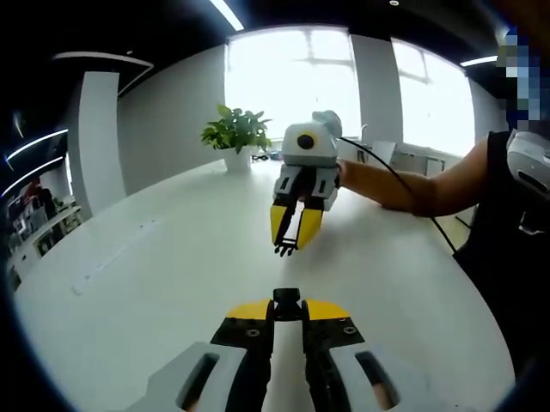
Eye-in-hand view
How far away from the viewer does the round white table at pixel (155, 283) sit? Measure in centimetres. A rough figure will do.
Around 19 cm

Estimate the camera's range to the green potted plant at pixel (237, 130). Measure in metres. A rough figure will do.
Around 0.79 m

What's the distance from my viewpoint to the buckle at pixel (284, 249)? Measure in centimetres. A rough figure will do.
Around 20 cm

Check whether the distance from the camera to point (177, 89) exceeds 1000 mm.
Yes

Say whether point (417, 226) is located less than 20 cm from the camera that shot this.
No

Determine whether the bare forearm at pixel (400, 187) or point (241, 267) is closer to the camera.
Point (241, 267)

